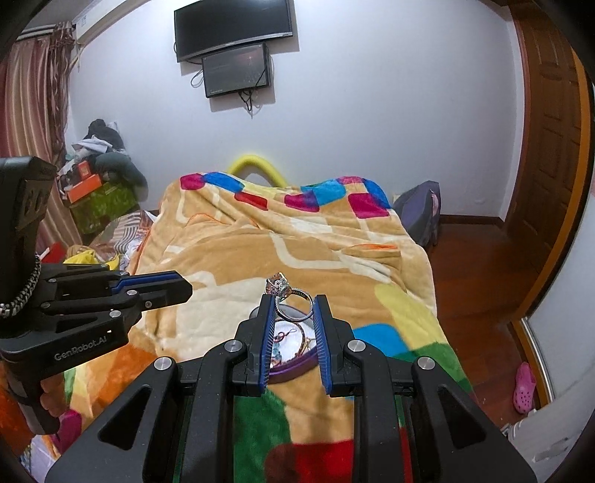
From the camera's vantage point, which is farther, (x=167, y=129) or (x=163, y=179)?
(x=163, y=179)

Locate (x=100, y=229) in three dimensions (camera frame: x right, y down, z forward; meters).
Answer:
(-1.256, -0.107, 1.140)

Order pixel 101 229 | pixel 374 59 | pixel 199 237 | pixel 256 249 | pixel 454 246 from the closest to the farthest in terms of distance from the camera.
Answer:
pixel 256 249
pixel 199 237
pixel 374 59
pixel 101 229
pixel 454 246

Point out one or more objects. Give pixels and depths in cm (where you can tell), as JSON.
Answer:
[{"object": "blanket", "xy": [279, 242], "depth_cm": 42.5}, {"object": "large stone", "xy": [276, 284], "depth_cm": 13.4}, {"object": "pink shoe", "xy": [524, 386]}]

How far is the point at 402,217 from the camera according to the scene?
4.156 feet

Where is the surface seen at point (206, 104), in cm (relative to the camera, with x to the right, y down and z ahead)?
(-53.3, -90.1, 119.4)

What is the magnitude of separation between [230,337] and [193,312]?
78 millimetres

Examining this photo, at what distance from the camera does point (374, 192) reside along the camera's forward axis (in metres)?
0.685

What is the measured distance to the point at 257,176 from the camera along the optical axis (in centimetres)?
144.4

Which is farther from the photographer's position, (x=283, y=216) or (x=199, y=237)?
(x=283, y=216)

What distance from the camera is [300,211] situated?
27.71 inches

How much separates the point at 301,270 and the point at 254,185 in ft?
1.847

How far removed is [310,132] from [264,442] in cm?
142.0

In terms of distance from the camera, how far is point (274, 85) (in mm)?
1110

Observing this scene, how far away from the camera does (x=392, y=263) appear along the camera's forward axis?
453mm

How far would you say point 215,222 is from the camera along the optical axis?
597 mm

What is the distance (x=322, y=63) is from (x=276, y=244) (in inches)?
48.00

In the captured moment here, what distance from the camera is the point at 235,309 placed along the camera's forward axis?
32.0cm
